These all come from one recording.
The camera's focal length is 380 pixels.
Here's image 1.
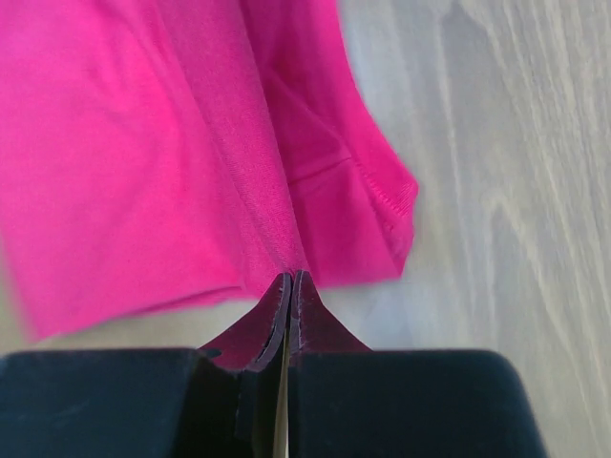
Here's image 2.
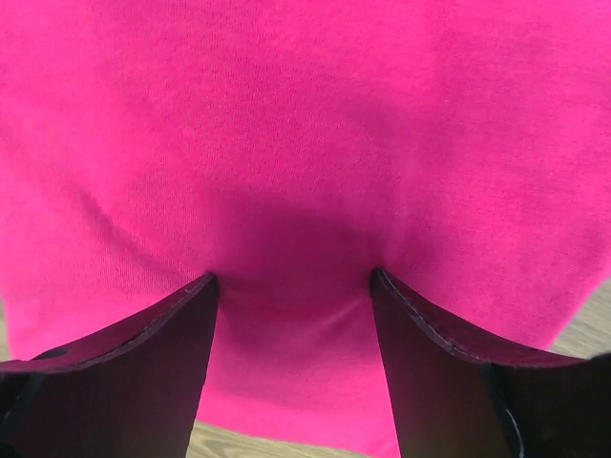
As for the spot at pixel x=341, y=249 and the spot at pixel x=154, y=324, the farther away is the spot at pixel x=341, y=249.
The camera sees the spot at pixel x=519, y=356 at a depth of 6.5cm.
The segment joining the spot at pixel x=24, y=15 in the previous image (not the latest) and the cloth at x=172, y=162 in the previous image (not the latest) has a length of 11.1cm.
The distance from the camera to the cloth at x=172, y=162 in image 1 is 20.8cm.
